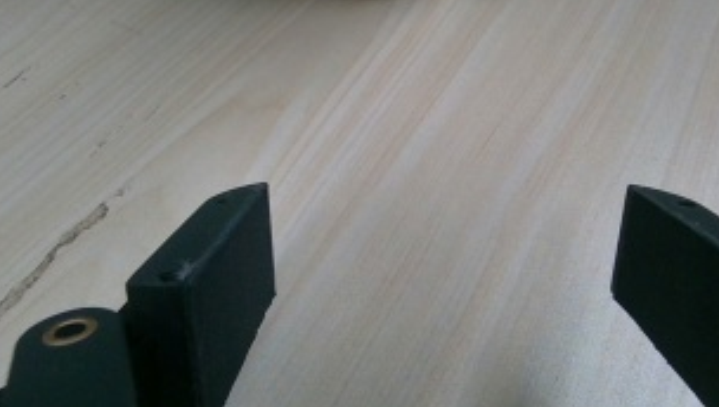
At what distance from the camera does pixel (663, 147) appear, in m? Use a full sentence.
From the lens, pixel (663, 147) is about 0.167 meters away.
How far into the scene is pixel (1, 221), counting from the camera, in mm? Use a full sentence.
The range from the camera to pixel (1, 221) is 178 millimeters.
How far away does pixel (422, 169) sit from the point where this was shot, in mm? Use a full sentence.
The estimated depth of pixel (422, 169) from the camera is 173 millimeters.
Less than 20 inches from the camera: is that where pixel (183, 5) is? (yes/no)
Yes
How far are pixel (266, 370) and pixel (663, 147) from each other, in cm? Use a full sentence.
The estimated distance from pixel (663, 147) to pixel (266, 370) is 14.6 centimeters.
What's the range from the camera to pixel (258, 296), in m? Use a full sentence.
Along the camera's viewing axis, pixel (258, 296) is 0.094 meters out.
